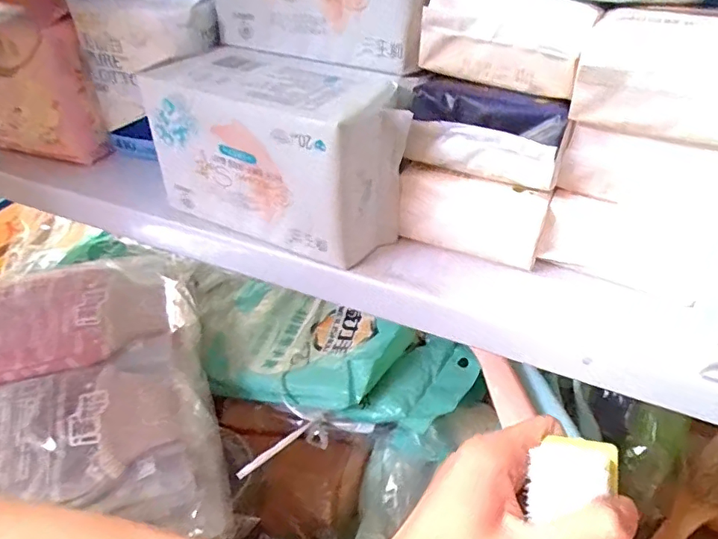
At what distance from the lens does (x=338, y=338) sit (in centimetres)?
49.7

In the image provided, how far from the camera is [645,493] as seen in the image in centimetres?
38.9

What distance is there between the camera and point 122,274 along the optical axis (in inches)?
20.33

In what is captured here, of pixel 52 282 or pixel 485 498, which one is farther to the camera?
pixel 52 282

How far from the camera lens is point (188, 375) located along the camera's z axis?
0.470m

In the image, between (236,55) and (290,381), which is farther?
(290,381)

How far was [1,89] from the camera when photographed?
378 millimetres

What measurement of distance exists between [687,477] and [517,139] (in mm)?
333

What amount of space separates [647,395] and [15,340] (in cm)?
47.9

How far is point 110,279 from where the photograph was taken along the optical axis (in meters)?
0.508

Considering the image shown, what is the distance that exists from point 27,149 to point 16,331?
0.158 m

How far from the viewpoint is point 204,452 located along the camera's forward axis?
41.8 cm

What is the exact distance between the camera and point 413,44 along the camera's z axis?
31.7 centimetres

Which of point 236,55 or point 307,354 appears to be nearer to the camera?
point 236,55

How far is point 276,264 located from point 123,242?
0.391 metres

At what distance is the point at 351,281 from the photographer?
32.4 cm

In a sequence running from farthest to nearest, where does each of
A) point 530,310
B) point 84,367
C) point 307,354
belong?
point 307,354 > point 84,367 > point 530,310

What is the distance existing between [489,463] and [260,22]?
0.992 feet

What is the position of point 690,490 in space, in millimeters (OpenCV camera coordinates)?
(269, 179, 426)

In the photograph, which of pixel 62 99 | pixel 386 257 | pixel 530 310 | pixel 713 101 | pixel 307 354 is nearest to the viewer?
pixel 713 101

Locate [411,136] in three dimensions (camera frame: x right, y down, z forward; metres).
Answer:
(0.031, -0.077, 0.305)

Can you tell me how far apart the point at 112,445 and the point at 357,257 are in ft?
0.776

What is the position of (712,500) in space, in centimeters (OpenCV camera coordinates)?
(28.2, 18.4, 41.9)
